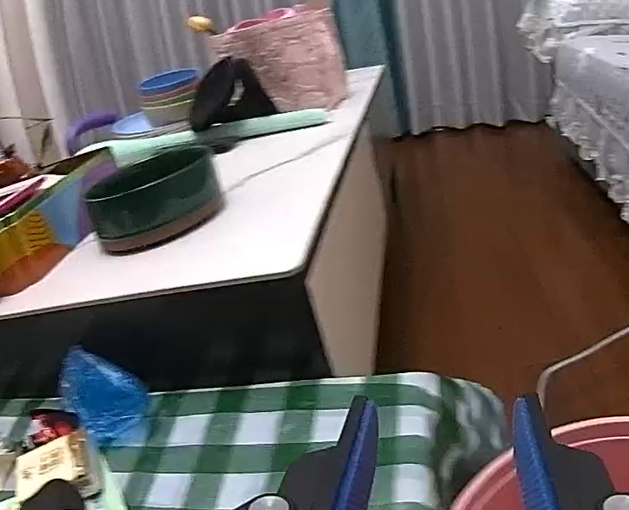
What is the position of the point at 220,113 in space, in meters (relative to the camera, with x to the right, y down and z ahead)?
(-0.151, -0.215, 0.777)

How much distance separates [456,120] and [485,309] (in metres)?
1.371

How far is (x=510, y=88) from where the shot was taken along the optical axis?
2017 millimetres

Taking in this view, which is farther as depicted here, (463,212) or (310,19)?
(463,212)

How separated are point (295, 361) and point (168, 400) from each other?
0.121 meters

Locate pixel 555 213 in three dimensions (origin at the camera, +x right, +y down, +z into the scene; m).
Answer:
(0.628, -0.116, 1.271)

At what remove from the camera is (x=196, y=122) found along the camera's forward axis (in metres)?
0.811

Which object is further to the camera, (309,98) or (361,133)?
(309,98)

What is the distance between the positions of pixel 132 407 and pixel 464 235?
1041 mm

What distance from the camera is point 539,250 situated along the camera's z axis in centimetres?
112.5

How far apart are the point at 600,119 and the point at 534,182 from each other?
1.380 feet

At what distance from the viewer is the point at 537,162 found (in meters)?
1.635

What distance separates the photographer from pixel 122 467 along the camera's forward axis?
0.370 m

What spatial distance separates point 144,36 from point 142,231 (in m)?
2.016

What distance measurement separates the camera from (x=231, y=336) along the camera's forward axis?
15.86 inches

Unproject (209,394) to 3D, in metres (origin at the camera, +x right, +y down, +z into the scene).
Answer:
(-0.090, 0.113, 0.418)

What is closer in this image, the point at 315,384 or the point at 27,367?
the point at 315,384

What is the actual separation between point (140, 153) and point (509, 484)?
0.738 m

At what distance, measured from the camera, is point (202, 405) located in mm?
409

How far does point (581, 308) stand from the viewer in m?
0.891

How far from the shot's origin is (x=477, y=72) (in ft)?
6.613

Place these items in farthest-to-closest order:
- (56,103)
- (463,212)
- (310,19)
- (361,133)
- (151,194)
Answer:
(56,103)
(463,212)
(310,19)
(361,133)
(151,194)

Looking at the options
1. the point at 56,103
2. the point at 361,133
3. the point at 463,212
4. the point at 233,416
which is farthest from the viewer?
the point at 56,103
